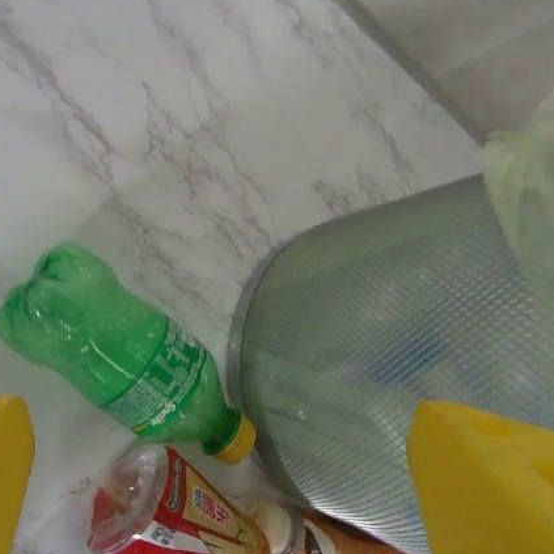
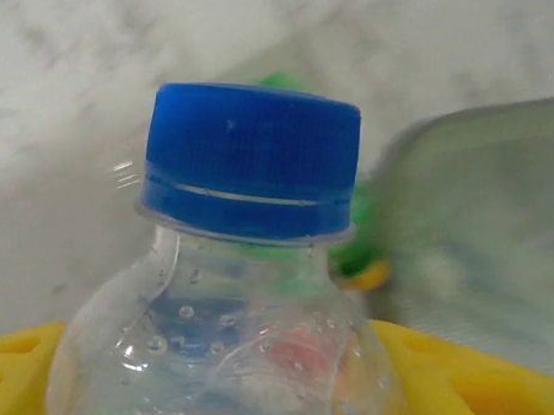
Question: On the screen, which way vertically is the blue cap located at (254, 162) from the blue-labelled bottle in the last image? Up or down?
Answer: up

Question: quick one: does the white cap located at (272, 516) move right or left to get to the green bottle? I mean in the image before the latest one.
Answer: left

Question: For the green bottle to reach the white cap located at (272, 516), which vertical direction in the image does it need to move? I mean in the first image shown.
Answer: down

